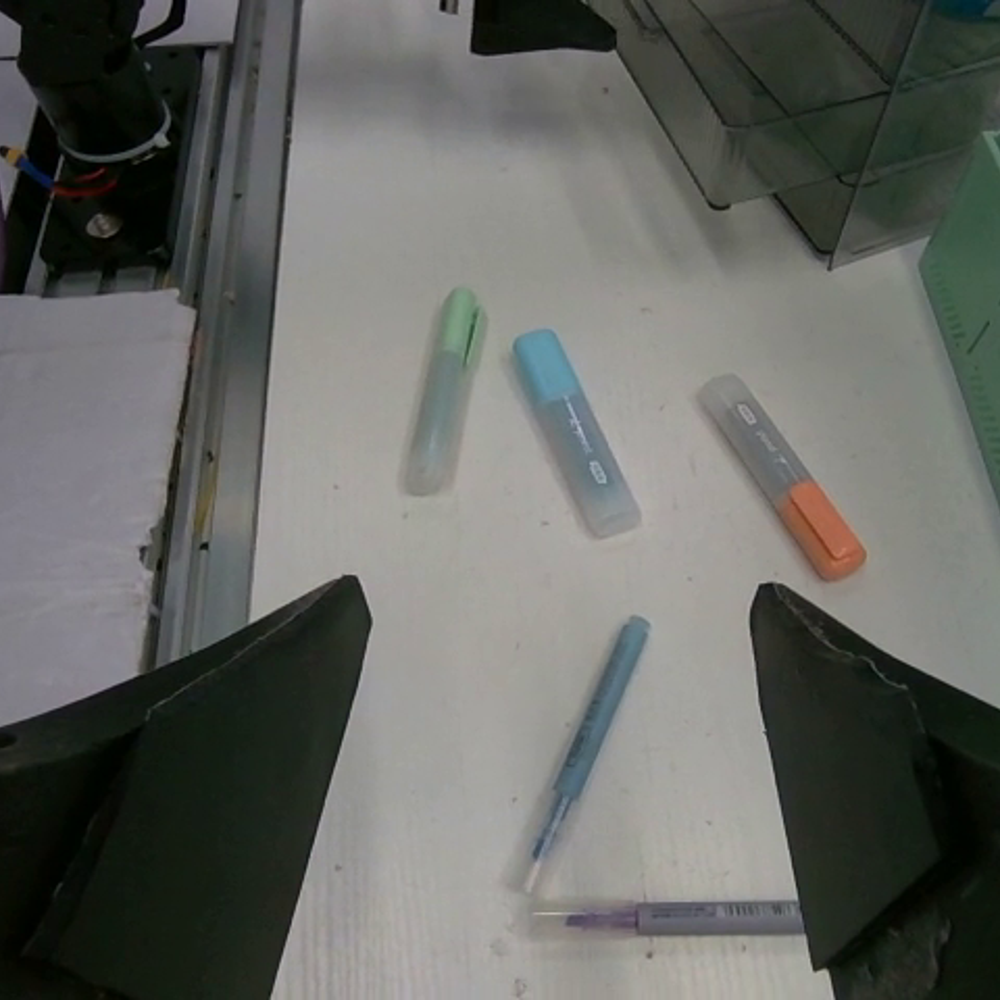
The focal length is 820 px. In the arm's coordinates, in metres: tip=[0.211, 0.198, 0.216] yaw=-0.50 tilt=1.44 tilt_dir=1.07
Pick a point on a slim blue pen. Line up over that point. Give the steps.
Slim blue pen: pixel (592, 740)
Where the gripper would land: (548, 818)
Offset right in the image ≈ 0.017 m
Offset up in the image ≈ 0.030 m
Image right, in the arm's axes = (cos(yaw), sin(yaw)) = (cos(-0.50), sin(-0.50)) = (0.878, -0.479)
Image up, in the arm's axes = (-sin(yaw), cos(yaw)) = (0.479, 0.878)
Move = offset right * image right + offset up * image up = 0.017 * (0.878, -0.479) + 0.030 * (0.479, 0.878) = (0.029, 0.018) m
New position = tip + move = (0.211, 0.198) + (0.029, 0.018) = (0.240, 0.216) m
Distance to move = sqrt(0.029^2 + 0.018^2) = 0.034 m
Lined up already (within 0.02 m)? 0.034 >= 0.02, so no
